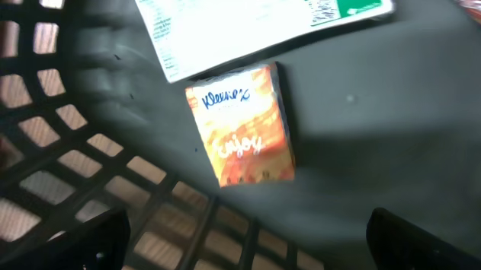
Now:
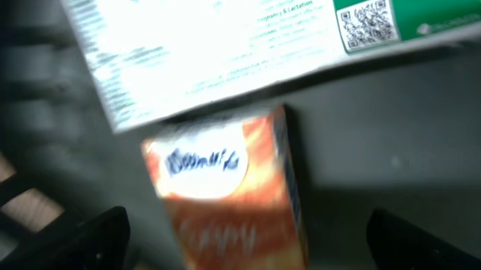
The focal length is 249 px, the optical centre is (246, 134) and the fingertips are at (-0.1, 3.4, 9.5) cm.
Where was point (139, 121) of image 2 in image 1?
[184, 75]
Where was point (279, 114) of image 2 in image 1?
[273, 66]
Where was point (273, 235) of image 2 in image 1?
[272, 144]
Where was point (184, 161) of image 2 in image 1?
[216, 97]
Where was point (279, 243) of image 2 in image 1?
[275, 149]
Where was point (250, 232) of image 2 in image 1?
[257, 142]
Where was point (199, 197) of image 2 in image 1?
[225, 121]
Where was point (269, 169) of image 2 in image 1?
[269, 100]
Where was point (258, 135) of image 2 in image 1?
[261, 78]
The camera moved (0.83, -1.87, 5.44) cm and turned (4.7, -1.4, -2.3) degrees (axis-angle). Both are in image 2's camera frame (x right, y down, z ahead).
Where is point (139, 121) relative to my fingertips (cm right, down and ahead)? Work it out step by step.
Match in image 1: (184, 75)
Lens distortion: small
With the camera's turn undone = (184, 75) rotated by (-4.7, 1.4, 2.3) degrees = (193, 94)
Disparity in x = 193 - 139 = 54 px
Pixels from centre = 193 - 246 = -53 px
Depth = (focal length * move right - pixels from centre * move ahead) / disparity = (249 * 0.83 - (-53) * 5.44) / 54 = (206.67 - (-288.32)) / 54 = 494.99 / 54 = 9.2 cm
Right of the camera = (x - centre x) * depth / focal length = (139 - 246) * 9.2 / 249 = -4.0 cm
Down from the camera = (y - centre y) * depth / focal length = (121 - 134) * 9.2 / 249 = -0.5 cm
Offset = (right, down, depth) - fingertips = (-4.0, -0.5, 9.2) - (-0.1, 3.4, 9.5) = (-3.9, -3.9, -0.3) cm
Would the fingertips close on that exact spot? no
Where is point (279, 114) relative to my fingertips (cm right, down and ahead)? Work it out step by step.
Match in image 1: (273, 66)
Lens distortion: small
With the camera's turn undone = (273, 66) rotated by (-4.7, 1.4, 2.3) degrees = (281, 89)
Disparity in y = 89 - 114 = -25 px
Pixels from centre = 89 - 134 = -45 px
Depth = (focal length * move down - pixels from centre * move ahead) / disparity = (249 * (-1.87) - (-45) * 5.44) / (-25) = (-465.63 - (-244.8)) / (-25) = -220.83 / (-25) = 8.8 cm
Right of the camera = (x - centre x) * depth / focal length = (279 - 246) * 8.8 / 249 = 1.2 cm
Down from the camera = (y - centre y) * depth / focal length = (114 - 134) * 8.8 / 249 = -0.7 cm
Offset = (right, down, depth) - fingertips = (1.2, -0.7, 8.8) - (-0.1, 3.4, 9.5) = (1.3, -4.1, -0.7) cm
Would the fingertips close on that exact spot? no
